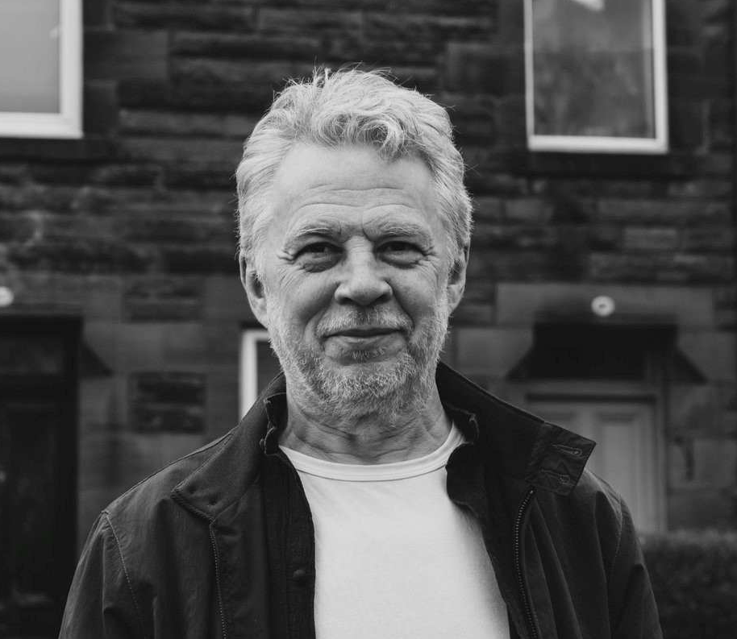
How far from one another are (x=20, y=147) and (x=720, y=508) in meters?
4.76

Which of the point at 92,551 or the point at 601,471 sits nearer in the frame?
the point at 92,551

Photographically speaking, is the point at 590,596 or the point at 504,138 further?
the point at 504,138

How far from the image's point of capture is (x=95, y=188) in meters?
9.85

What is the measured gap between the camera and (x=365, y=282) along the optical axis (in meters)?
2.91

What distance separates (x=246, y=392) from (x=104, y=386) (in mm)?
860

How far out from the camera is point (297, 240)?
9.79ft

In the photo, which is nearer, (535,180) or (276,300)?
(276,300)

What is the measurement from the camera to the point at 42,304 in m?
9.71

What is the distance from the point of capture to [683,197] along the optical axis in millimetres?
10528

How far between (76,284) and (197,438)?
3.79 ft

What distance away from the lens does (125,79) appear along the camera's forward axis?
9.94 metres

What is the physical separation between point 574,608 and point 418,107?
3.07 ft

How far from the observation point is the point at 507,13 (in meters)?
10.4

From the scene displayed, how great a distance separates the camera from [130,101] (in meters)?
9.93

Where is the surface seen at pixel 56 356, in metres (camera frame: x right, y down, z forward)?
(-1.88, 0.22, 10.05)

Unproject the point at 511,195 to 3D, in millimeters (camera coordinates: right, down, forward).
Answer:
(884, -767, 10332)

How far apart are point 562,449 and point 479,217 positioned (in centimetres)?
740

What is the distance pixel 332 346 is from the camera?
295 cm

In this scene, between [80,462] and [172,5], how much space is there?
2.79 meters

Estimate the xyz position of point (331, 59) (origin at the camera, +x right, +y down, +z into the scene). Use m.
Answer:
(-0.22, -1.59, 10.17)
